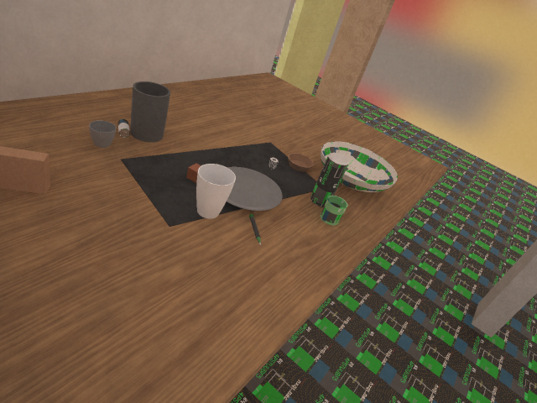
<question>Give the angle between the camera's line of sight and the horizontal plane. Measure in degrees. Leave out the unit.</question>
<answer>34</answer>
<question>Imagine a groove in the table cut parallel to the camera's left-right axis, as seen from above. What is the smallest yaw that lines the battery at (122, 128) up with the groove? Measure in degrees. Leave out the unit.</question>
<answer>70</answer>
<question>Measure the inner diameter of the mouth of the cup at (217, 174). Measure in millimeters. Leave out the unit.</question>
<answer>74</answer>
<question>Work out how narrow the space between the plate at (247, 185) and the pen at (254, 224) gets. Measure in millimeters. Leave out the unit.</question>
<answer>9</answer>
